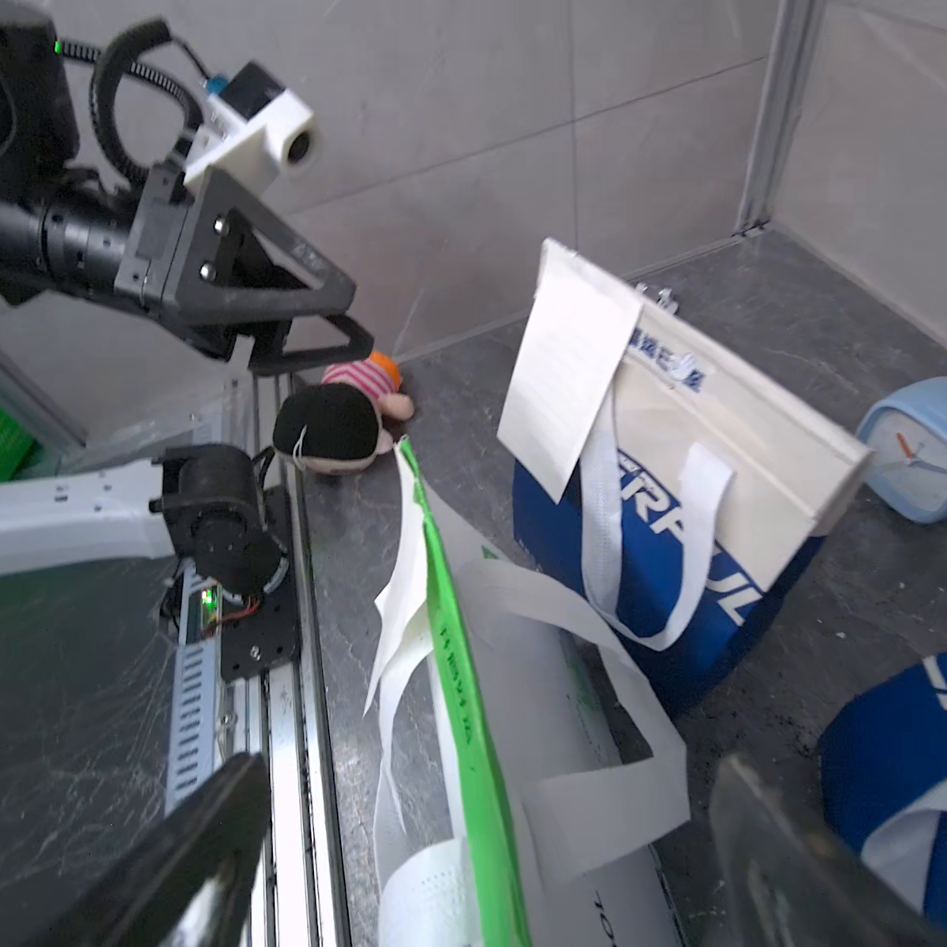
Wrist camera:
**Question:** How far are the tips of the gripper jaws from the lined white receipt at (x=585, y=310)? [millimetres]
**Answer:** 249 millimetres

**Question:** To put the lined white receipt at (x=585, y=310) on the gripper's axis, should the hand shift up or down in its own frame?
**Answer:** up

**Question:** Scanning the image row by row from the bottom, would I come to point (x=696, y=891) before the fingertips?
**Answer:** yes

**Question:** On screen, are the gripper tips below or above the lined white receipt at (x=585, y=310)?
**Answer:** below

